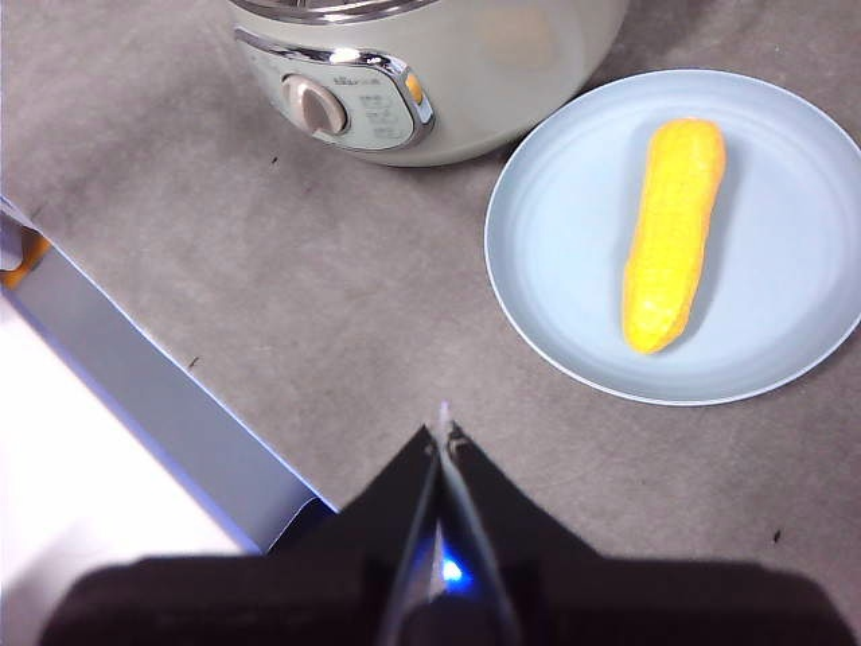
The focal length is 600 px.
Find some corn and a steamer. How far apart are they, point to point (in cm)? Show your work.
Corn: at (671, 233), depth: about 31.2 cm
Steamer: at (511, 81), depth: about 33.1 cm
Gap across the image: about 11.7 cm
Depth gap = 33.1 - 31.2 = 1.9 cm
Straight-line distance = sqrt(gap across the image^2 + depth gap^2) = sqrt(11.7^2 + 1.9^2) = 11.9 cm
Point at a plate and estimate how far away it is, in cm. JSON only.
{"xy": [794, 269], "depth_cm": 31.9}
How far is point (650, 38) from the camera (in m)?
0.40
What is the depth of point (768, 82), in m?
0.37
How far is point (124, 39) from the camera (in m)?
0.54
